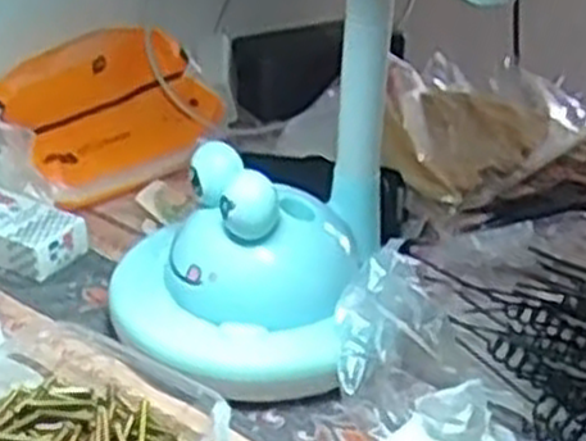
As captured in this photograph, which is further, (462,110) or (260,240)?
(462,110)

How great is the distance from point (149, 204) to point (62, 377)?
14.6cm

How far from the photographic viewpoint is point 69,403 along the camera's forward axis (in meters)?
0.444

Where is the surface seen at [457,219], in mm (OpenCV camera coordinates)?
(101, 0, 623)

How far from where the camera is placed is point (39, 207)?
58.4 centimetres

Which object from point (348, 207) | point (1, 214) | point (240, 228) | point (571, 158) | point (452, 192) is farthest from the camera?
point (571, 158)

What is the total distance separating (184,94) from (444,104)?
19.0 centimetres

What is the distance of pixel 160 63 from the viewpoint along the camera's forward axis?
27.13 inches

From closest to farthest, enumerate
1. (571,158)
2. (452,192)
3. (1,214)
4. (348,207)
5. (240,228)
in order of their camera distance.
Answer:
1. (240,228)
2. (348,207)
3. (1,214)
4. (452,192)
5. (571,158)

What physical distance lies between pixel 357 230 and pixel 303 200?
0.034 m

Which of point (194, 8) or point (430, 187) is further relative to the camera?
point (194, 8)

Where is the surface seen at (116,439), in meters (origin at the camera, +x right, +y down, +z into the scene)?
(-0.074, 0.092, 0.426)

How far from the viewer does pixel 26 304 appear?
53.4 centimetres

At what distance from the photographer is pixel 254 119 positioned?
0.761 meters

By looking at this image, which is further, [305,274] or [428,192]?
[428,192]

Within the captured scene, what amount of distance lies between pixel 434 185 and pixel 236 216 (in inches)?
8.78

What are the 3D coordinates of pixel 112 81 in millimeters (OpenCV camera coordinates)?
(-117, -90, 665)

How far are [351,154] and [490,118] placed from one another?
0.256 m

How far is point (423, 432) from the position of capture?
41.3cm

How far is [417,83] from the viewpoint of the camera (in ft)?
2.522

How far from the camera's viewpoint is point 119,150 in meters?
0.676

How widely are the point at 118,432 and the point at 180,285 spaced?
0.086 meters

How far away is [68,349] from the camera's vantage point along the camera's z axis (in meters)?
0.493
